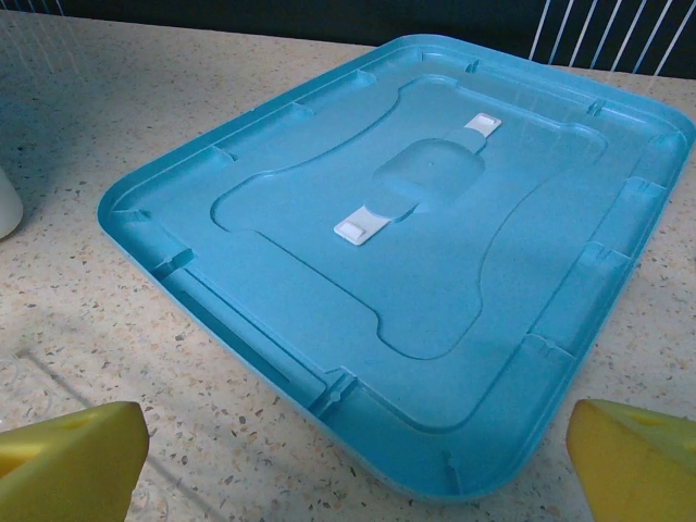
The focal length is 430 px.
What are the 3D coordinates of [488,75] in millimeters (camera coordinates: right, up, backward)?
(117, 160, -355)

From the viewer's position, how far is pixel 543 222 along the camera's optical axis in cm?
23.8

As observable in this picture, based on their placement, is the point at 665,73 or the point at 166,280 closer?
the point at 166,280

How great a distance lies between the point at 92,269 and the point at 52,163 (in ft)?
0.365

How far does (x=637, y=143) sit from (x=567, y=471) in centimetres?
24.3

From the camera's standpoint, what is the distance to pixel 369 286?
206 millimetres

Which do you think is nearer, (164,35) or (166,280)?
(166,280)

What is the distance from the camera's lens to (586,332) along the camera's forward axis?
18.9 centimetres

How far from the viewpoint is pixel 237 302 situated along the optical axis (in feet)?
0.652

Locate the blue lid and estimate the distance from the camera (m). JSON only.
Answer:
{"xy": [424, 239], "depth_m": 0.228}

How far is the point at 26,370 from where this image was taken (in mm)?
180

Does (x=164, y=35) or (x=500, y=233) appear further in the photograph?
(x=164, y=35)

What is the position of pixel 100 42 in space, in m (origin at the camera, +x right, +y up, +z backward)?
(-0.242, 0.216, -0.408)

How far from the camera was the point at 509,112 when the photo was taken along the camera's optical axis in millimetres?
317

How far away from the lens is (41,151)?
0.942 feet

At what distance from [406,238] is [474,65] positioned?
0.221 m

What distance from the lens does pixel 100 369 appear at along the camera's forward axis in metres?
0.181

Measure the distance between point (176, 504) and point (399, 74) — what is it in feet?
1.108
